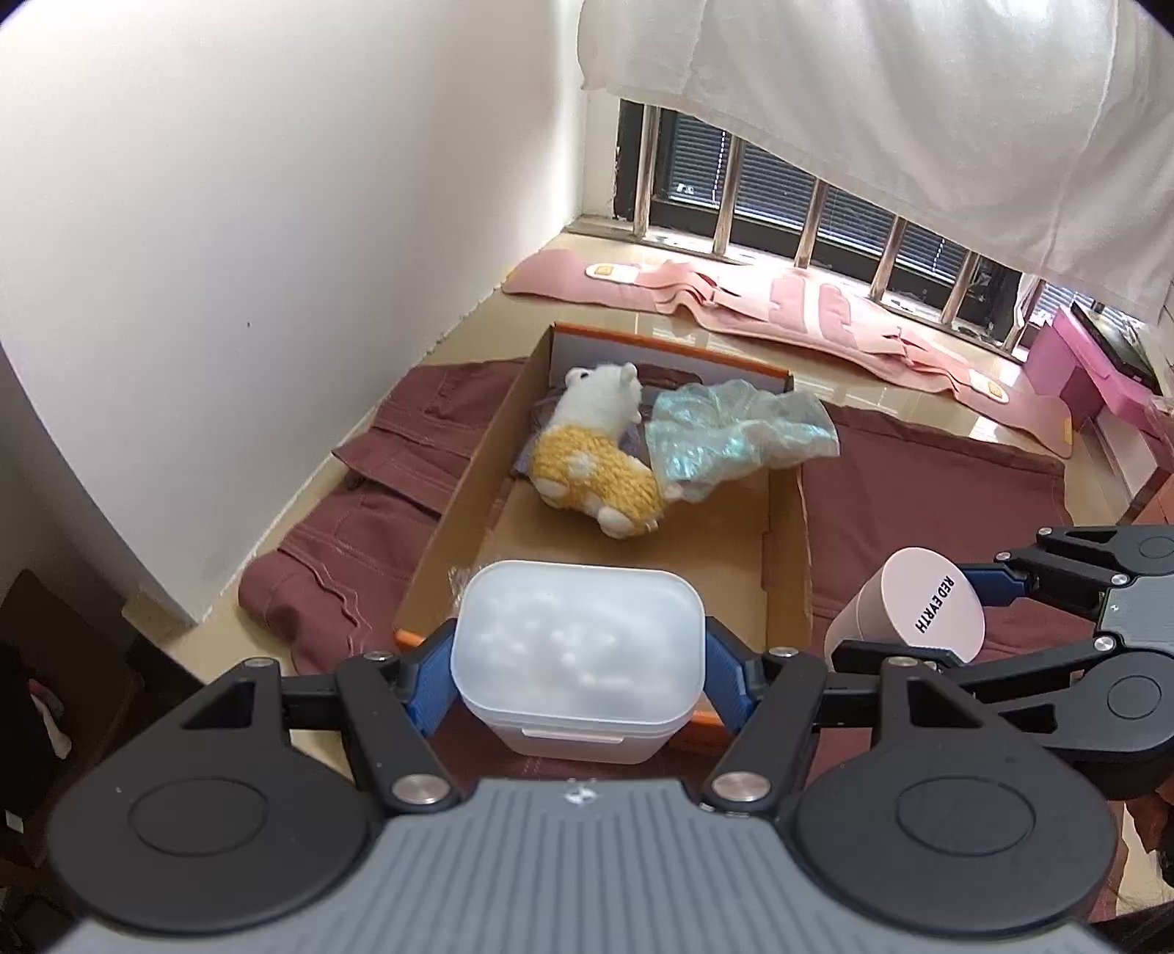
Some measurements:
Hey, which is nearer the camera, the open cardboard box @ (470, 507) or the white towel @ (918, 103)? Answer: the open cardboard box
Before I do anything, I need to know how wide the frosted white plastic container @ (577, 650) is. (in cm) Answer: 6.1 cm
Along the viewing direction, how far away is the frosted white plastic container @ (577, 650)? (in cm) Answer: 12.5 cm
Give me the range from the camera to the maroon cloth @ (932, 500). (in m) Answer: 0.460 m
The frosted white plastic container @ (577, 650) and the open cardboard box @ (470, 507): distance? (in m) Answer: 0.258 m
